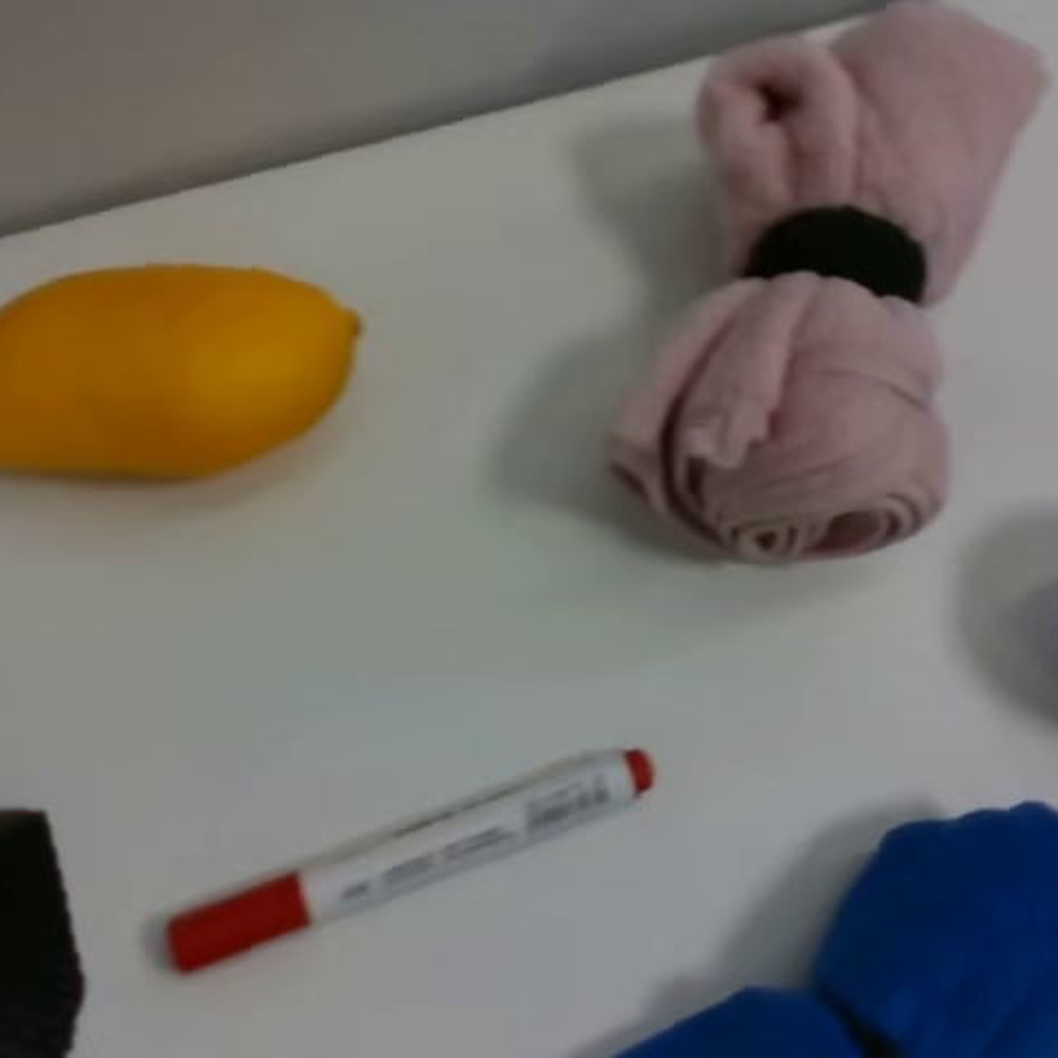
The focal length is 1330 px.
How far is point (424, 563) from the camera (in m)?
0.390
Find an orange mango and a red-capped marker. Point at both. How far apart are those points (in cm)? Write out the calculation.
Orange mango: pixel (148, 366), depth ≈ 35.6 cm
Red-capped marker: pixel (413, 856), depth ≈ 34.7 cm
Gap in the image plane ≈ 14.6 cm
Depth gap = 35.6 - 34.7 = 0.9 cm
Distance = √(gap in the image plane² + depth gap²) = √(14.6² + 0.9²) = 14.6 cm
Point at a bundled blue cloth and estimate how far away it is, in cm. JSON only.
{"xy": [975, 937], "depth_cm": 33.4}
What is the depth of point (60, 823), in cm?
34.8
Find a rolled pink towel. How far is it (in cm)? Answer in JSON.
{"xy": [821, 375], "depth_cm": 35.2}
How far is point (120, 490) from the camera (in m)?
0.387
